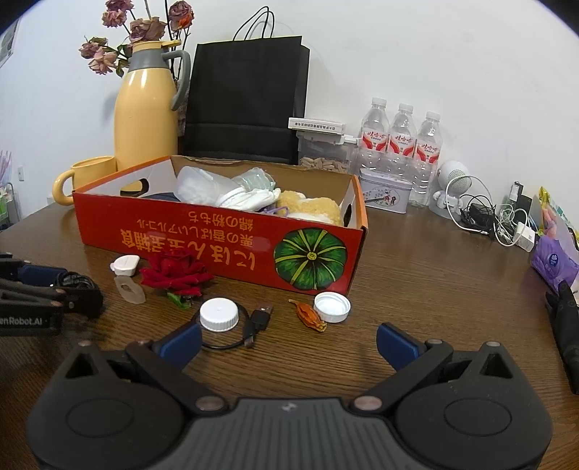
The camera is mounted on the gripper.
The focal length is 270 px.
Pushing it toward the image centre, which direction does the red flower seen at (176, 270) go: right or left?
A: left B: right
B
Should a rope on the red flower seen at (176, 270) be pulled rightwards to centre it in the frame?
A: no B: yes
B
